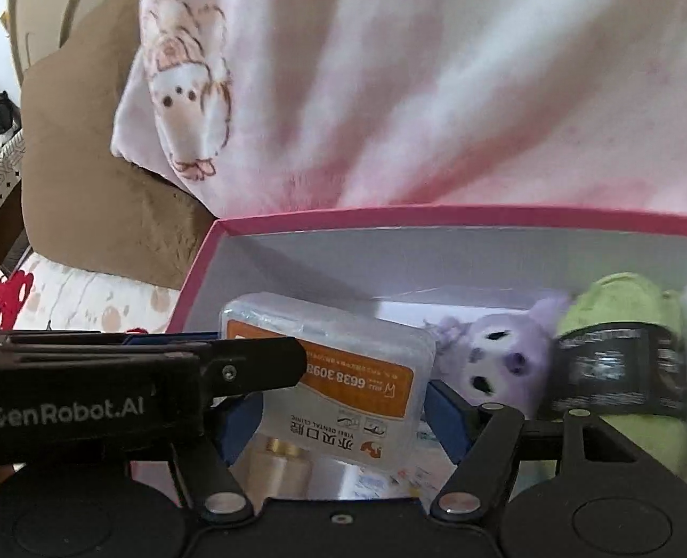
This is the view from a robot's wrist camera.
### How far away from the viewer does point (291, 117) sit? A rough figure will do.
~22 centimetres

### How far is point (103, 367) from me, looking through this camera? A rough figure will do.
~7 centimetres

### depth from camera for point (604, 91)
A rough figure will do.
~14 centimetres

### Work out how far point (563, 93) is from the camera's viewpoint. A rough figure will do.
~15 centimetres

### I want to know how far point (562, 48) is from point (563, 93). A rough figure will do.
~2 centimetres

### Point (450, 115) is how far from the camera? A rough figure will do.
~18 centimetres

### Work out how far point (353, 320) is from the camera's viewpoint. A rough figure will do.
~14 centimetres

